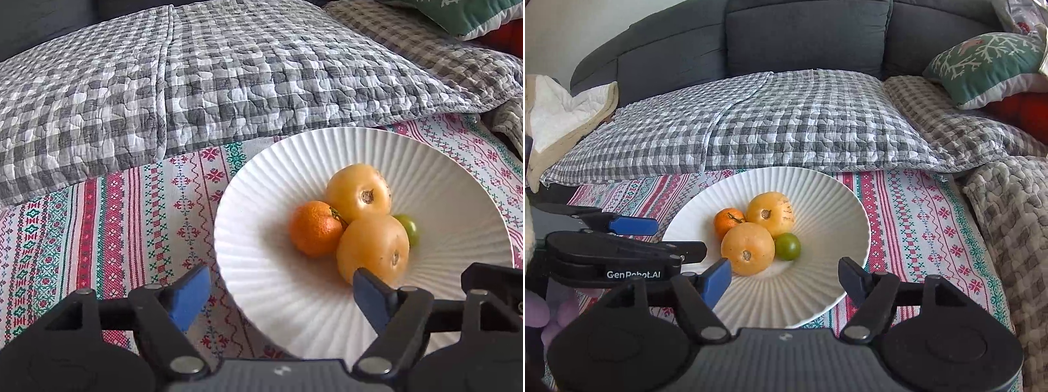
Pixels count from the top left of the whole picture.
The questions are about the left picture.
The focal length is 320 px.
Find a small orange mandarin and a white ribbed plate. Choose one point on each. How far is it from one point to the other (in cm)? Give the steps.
Small orange mandarin: pixel (314, 227), depth ≈ 20.3 cm
White ribbed plate: pixel (454, 180), depth ≈ 24.2 cm
Difference across the image ≈ 13.0 cm
Depth difference = 24.2 − 20.3 = 3.9 cm
Straight-line distance = √(difference across the image² + depth difference²) = √(13.0² + 3.9²) = 13.6 cm
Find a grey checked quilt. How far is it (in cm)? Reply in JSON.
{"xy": [188, 77], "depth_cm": 31.6}
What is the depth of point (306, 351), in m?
0.150
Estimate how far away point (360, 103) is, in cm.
33.1
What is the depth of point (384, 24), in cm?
55.3
